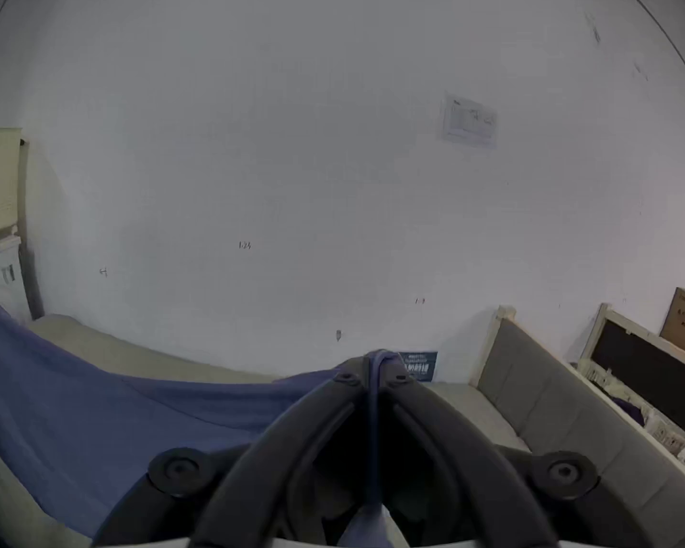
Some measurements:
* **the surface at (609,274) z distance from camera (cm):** 96
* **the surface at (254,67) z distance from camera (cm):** 66
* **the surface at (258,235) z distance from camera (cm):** 84
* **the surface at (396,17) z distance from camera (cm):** 61
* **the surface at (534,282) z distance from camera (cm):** 94
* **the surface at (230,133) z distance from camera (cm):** 73
